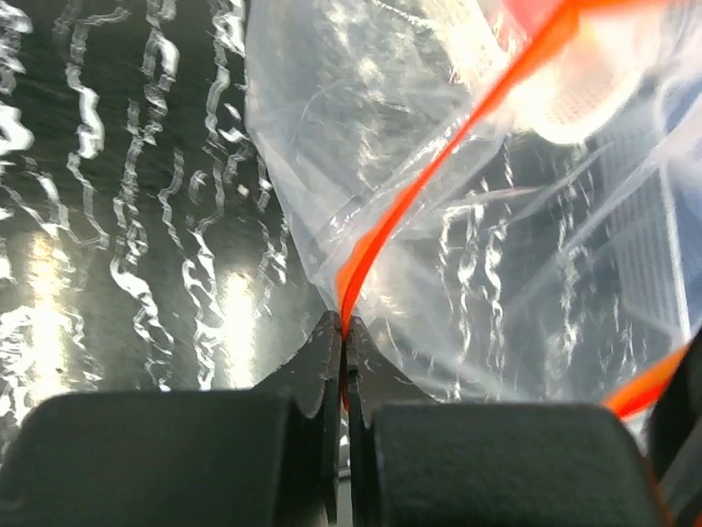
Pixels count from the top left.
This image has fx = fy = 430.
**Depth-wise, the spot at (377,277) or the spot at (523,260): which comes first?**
The spot at (377,277)

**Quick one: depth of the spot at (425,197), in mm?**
410 millimeters

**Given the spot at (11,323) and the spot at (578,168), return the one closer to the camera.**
The spot at (11,323)

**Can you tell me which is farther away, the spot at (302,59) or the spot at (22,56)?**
The spot at (302,59)

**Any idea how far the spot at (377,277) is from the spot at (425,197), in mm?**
89 millimeters

